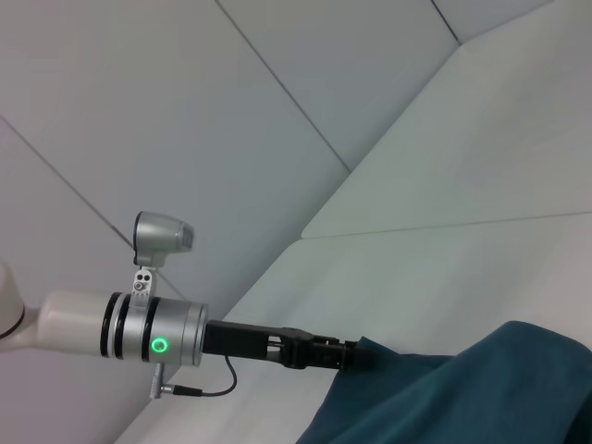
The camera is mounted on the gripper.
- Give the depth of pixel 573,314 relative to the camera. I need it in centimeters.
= 44.0
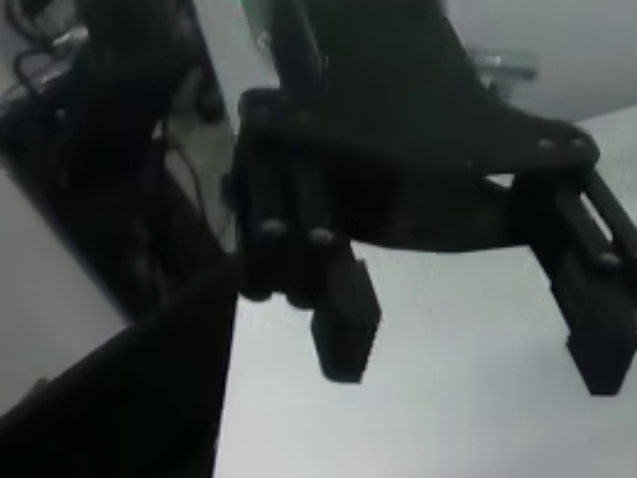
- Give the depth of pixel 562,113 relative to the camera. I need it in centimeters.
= 88.4
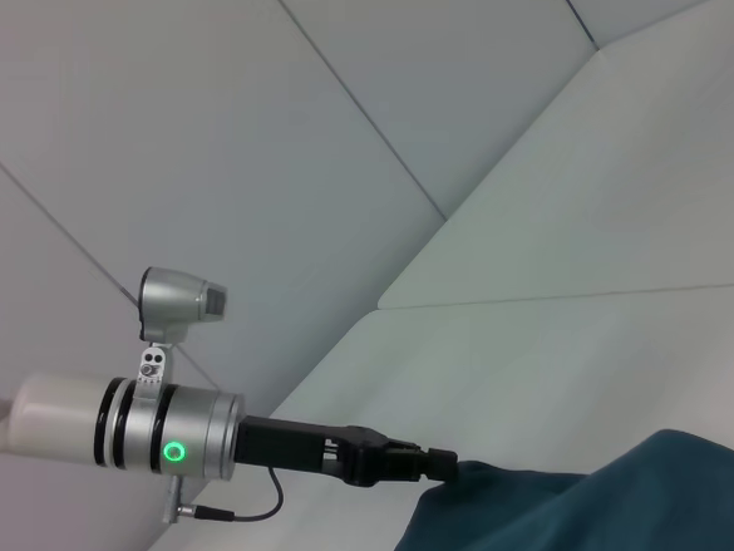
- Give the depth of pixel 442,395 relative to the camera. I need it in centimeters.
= 68.2
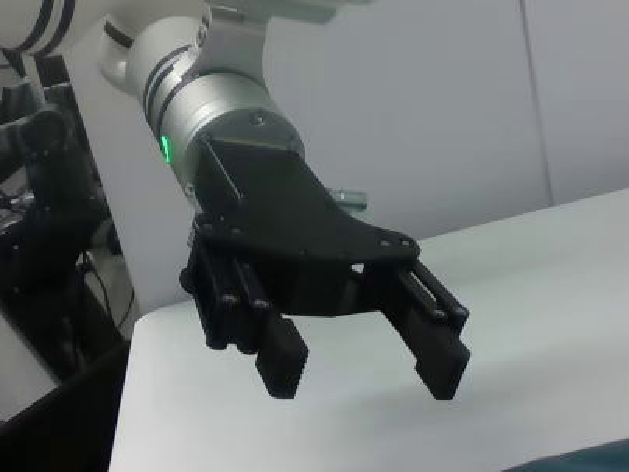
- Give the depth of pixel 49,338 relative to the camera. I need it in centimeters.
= 186.3
